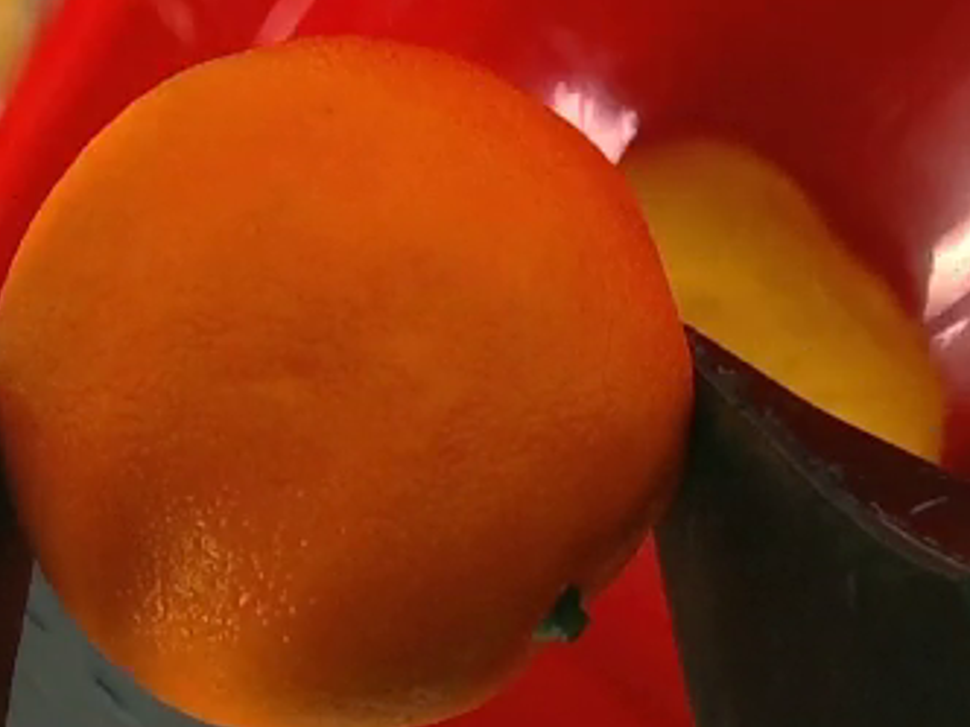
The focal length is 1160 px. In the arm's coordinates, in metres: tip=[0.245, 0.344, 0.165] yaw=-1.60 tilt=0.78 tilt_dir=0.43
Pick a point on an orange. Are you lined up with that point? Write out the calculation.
Orange: pixel (340, 375)
Spot straight below the gripper: (339, 325)
Error right in the picture ~ 0.019 m
Error up in the picture ~ 0.010 m (measured parallel to the ground, though from here the point appears below the landing spot)
Picture right, in the arm's axes = (cos(yaw), sin(yaw)) = (cos(-1.60), sin(-1.60)) = (-0.029, -1.000)
Picture up, in the arm's axes = (-sin(yaw), cos(yaw)) = (1.000, -0.029)
Move = error right * picture right + error up * picture up = 0.019 * (-0.029, -1.000) + 0.010 * (1.000, -0.029) = (0.009, -0.019) m
Target = tip + move = (0.245, 0.344) + (0.009, -0.019) = (0.254, 0.325) m
Length of the move = sqrt(0.009**2 + (-0.019)**2) = 0.021 m
Lined up (within 0.02 m)? 0.021 >= 0.02, so no
